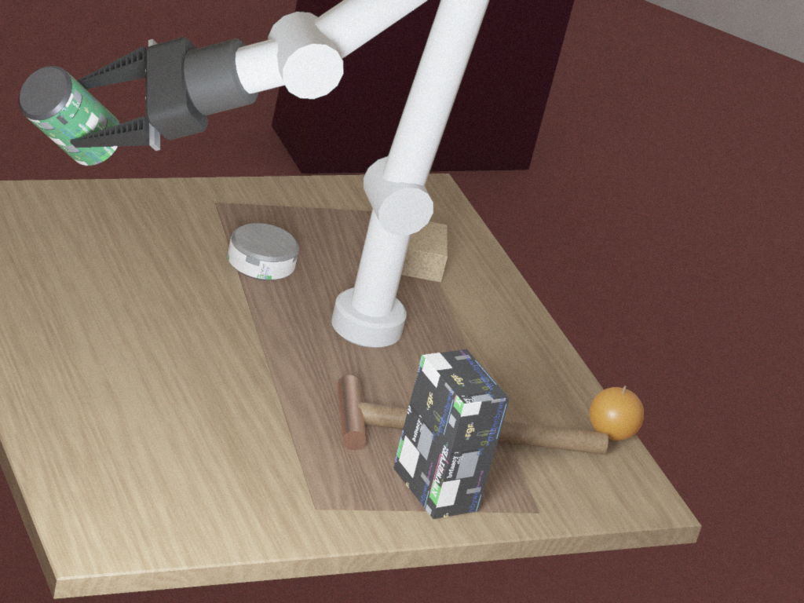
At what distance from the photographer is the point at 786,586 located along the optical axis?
13.043 ft

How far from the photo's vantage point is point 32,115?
2.708 meters

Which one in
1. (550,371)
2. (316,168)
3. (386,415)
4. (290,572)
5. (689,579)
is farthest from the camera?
(316,168)

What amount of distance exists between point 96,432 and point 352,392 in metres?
0.305

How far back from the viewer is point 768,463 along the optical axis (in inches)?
167.75

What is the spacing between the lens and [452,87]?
2847mm

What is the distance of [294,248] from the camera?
3094 millimetres

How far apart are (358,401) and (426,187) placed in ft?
1.900

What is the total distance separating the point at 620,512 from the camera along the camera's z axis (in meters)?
2.832

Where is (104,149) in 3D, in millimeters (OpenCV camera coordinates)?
(-329, -168, 2783)

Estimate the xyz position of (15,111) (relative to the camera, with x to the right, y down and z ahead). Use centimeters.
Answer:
(-72.9, -35.7, 473.6)

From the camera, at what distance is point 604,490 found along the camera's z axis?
2861 millimetres

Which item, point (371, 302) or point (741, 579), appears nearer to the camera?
point (371, 302)

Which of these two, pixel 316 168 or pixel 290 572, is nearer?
pixel 290 572

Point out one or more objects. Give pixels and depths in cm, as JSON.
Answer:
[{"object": "hammer", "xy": [397, 415], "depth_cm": 285.9}, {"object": "box", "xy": [451, 433], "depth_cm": 269.2}]

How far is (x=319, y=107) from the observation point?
4.687m

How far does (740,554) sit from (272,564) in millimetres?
1553

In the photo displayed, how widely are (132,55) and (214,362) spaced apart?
0.387 meters
